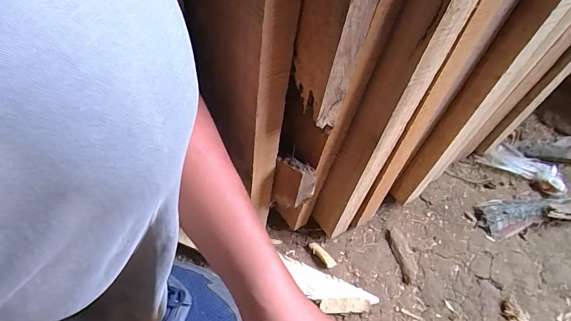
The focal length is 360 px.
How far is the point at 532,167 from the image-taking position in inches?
24.14

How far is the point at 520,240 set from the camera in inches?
21.78

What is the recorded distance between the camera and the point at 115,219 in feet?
0.411

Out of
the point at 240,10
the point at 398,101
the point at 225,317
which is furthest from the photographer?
the point at 225,317

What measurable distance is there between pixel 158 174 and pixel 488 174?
0.622 meters

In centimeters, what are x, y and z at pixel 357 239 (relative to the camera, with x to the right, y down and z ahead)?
(11.0, 12.0, 55.2)

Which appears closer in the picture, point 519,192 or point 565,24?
point 565,24

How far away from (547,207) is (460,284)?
0.198 metres

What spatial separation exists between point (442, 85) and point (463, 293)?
323 mm

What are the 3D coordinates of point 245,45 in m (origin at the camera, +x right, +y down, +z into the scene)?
(-0.032, -0.092, 0.291)

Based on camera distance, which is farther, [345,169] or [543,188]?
[543,188]

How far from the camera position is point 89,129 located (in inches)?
3.62

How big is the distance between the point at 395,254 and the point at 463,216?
135 mm

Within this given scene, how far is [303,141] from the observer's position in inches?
17.08

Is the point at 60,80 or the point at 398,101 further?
the point at 398,101

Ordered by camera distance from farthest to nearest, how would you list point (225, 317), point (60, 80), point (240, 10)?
point (225, 317), point (240, 10), point (60, 80)

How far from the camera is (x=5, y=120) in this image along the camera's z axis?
0.257 ft

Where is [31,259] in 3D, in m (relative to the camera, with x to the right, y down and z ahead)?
(-0.078, 0.030, 0.111)

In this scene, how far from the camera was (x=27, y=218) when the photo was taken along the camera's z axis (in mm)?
102

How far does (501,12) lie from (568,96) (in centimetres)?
45.2

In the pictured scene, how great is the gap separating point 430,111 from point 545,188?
14.40 inches

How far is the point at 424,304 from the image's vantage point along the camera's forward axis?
0.503 meters

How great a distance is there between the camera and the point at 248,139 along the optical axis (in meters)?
0.362
